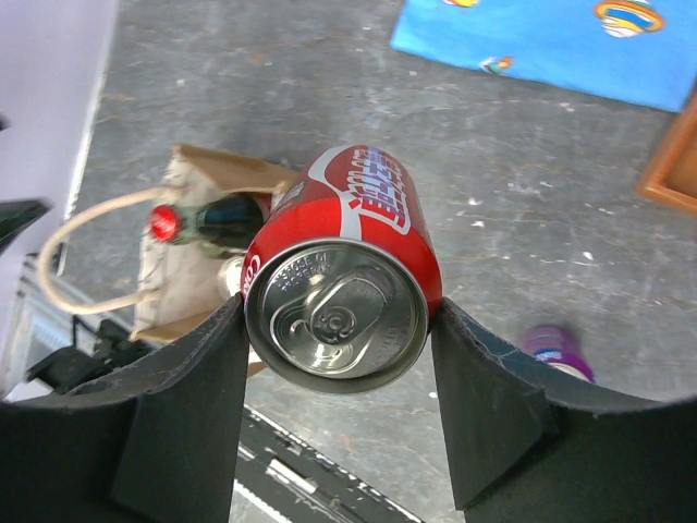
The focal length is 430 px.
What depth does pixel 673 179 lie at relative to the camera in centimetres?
38.8

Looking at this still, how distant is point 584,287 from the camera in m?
0.427

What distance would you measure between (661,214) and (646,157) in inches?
2.19

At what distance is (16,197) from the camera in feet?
2.234

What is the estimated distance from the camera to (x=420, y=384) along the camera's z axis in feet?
1.639

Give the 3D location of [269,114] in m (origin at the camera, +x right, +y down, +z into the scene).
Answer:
(-0.101, -0.190, 0.546)

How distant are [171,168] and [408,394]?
0.362 metres

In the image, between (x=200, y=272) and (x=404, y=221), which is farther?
(x=200, y=272)

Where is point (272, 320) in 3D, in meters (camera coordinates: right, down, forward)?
(-0.023, 0.018, 0.130)

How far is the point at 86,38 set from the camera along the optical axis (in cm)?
65.5

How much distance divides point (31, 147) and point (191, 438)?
779 mm

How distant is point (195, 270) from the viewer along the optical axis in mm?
502

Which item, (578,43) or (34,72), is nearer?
(578,43)

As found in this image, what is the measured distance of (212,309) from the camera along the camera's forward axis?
0.551m

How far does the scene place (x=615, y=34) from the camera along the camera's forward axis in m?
0.390

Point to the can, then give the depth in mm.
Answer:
(343, 294), 125 mm

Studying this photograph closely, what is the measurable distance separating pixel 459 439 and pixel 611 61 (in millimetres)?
426

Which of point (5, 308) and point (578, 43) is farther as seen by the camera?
point (5, 308)
